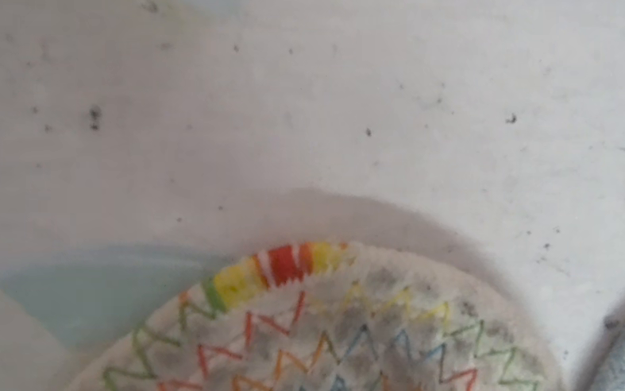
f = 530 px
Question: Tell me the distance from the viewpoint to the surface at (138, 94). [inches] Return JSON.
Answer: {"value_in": 4}

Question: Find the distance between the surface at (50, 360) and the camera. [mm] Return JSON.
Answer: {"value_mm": 97}

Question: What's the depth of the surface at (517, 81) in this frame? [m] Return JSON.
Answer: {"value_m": 0.11}

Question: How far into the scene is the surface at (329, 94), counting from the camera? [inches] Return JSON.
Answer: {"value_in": 4}

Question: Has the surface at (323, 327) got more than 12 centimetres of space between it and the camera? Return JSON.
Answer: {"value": false}

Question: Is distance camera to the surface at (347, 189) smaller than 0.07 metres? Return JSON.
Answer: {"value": false}

